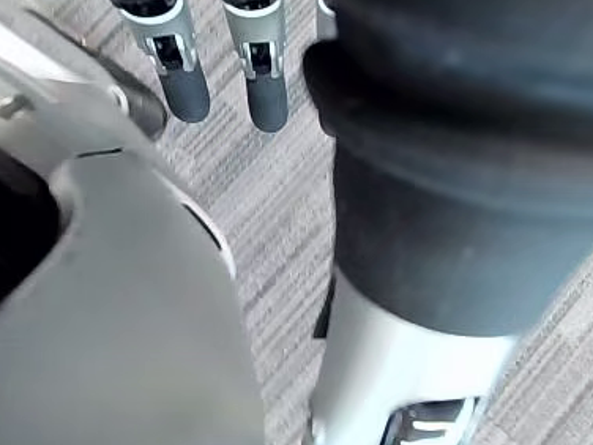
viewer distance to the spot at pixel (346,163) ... 0.064 meters
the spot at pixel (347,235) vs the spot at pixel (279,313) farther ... The spot at pixel (279,313)
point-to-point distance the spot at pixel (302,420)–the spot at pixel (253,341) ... 0.118 meters
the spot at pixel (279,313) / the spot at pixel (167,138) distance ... 0.238 meters
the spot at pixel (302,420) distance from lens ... 0.588 meters
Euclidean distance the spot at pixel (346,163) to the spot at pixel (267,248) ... 0.500 meters
